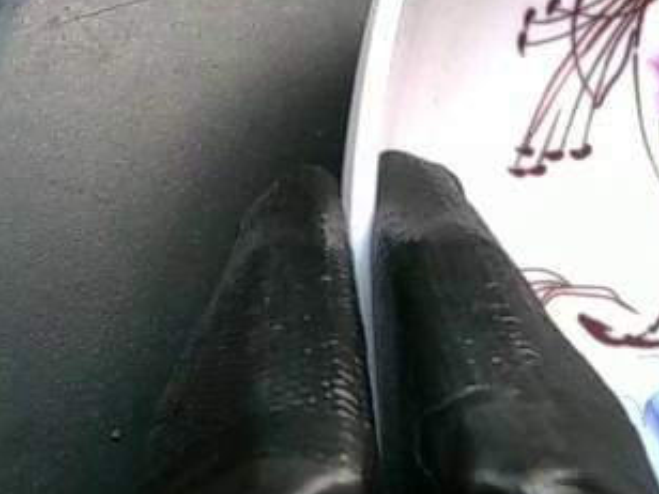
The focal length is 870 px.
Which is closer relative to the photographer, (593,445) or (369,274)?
(593,445)

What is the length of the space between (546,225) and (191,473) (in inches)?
3.38

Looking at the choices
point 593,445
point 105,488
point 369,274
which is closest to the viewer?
point 593,445

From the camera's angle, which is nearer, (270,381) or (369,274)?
(270,381)

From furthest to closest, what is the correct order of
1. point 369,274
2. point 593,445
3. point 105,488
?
1. point 105,488
2. point 369,274
3. point 593,445

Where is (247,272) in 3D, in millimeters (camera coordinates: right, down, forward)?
(-7, 2, 72)

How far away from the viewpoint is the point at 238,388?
6.3cm

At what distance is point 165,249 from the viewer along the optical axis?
0.431 feet

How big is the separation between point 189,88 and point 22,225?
0.036 meters

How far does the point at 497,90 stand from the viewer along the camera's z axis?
0.128 metres

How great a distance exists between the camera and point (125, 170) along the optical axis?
13.2 centimetres

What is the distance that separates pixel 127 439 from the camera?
0.405 ft

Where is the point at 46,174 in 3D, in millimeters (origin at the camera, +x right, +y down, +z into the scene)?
(-42, -11, 126)

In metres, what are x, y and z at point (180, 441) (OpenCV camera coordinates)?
(-0.011, 0.014, 0.063)

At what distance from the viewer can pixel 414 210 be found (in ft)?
0.264

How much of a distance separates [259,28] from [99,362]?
0.063 metres

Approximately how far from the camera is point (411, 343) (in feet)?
0.228

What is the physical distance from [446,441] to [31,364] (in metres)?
0.074

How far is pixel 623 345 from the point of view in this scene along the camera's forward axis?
14.4 cm

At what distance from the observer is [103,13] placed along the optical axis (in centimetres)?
13.6

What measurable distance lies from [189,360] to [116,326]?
0.201 feet

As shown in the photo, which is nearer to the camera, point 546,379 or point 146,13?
point 546,379
